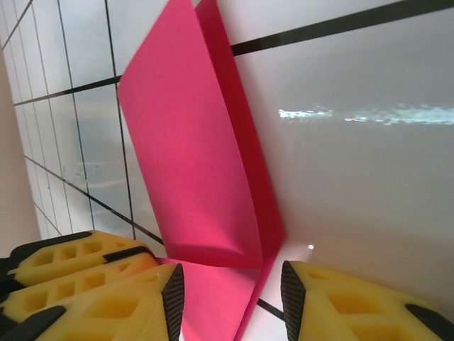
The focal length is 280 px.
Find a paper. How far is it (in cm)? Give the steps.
Location: (183, 102)
Opposite edges: (160, 16), (245, 326)
Size in the image = √((245 - 160)² + (326 - 16)²) = 321 px
True size ≈ 13.3 cm
Distance from the camera = focal length · true size / size in the image = 280 · 13.3 / 321 = 11.6 cm
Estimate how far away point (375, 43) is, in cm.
6.8
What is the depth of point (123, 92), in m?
0.160
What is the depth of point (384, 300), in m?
0.064
